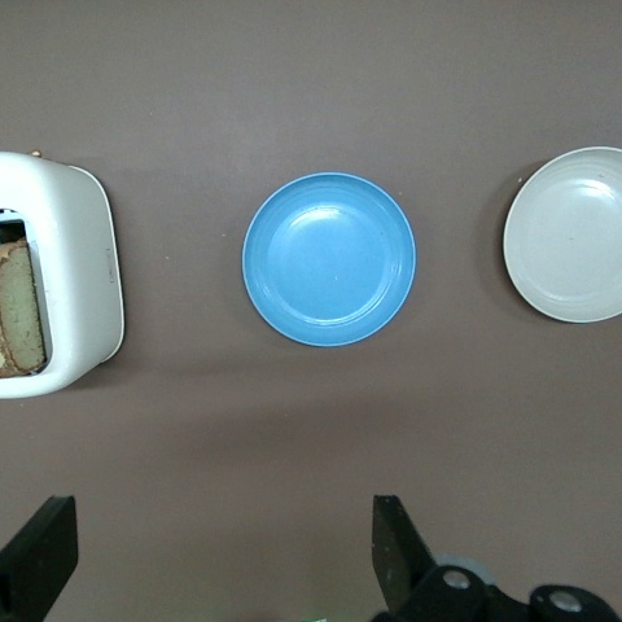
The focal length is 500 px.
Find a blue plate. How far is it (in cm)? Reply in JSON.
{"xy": [329, 242], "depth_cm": 59.2}
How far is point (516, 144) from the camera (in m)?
0.576
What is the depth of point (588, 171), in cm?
57.4
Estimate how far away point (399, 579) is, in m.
0.120
